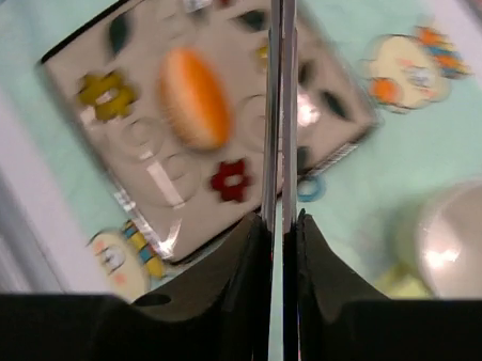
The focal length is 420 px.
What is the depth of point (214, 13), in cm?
36.0
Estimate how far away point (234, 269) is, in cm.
9.4
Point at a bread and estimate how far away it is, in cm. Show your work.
Position in the image: (193, 96)
Edge pixels: (174, 48), (214, 148)
Size in the image = √((214 − 174)² + (148 − 48)²) = 108 px
True size ≈ 8.1 cm
Depth = focal length × true size ÷ size in the image = 420 × 8.1 ÷ 108 = 31.5 cm
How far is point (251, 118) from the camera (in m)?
0.355
